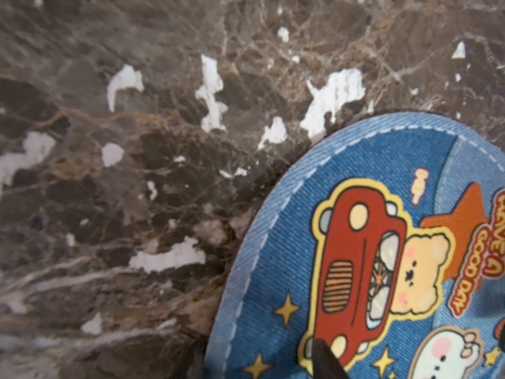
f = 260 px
Operator: Depth to the blue-rimmed coaster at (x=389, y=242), please. Give it in mm.
Robot: approx. 108 millimetres
Operator: How far left or right should I steer the arm to line up with the blue-rimmed coaster? Give it in mm.
Robot: 54 millimetres to the right
